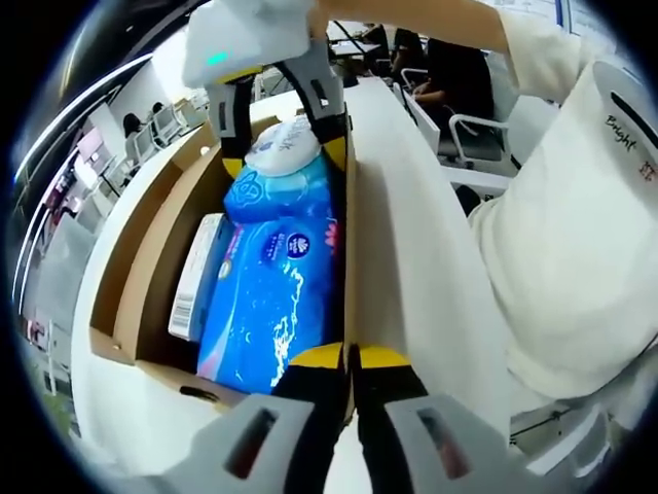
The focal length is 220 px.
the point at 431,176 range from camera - 0.255m
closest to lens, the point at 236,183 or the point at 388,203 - The point at 236,183
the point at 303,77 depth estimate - 0.120m
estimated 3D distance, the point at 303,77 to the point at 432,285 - 0.202m
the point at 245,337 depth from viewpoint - 0.120m
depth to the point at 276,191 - 0.157m
